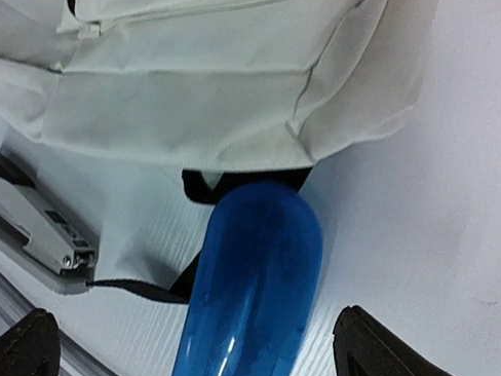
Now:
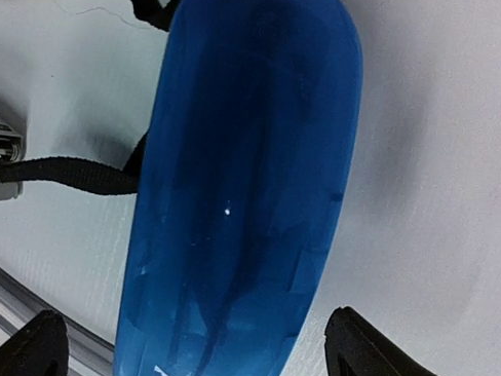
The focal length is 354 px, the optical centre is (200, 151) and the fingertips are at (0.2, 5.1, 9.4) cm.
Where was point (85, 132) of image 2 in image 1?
[143, 255]
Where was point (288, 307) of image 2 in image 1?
out of view
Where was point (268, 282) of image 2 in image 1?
[257, 372]
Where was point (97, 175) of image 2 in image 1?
[153, 291]
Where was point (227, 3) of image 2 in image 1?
[243, 213]
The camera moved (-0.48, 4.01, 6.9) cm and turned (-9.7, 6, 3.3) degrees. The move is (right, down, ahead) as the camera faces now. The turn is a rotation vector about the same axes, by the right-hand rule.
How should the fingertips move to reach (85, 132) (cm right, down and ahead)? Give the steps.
Match in image 1: (143, 255)
Lens distortion: too large to triangulate
Estimated depth ≈ 15.0 cm
Right of the camera ≈ -5.0 cm
Down from the camera ≈ -0.9 cm
Offset = (right, down, depth) − fingertips = (-5.0, -0.9, 15.0) − (0.2, 5.1, 9.4) = (-5.2, -6.0, 5.6) cm
Would closing now pinch that exact spot? no
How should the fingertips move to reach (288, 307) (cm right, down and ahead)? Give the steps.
Match in image 1: out of view, so can't triangulate
Estimated depth ≈ 9.7 cm
Right of the camera ≈ 2.7 cm
Down from the camera ≈ 4.7 cm
Offset = (right, down, depth) − fingertips = (2.7, 4.7, 9.7) − (0.2, 5.1, 9.4) = (2.5, -0.4, 0.3) cm
Would closing now pinch that exact spot? maybe
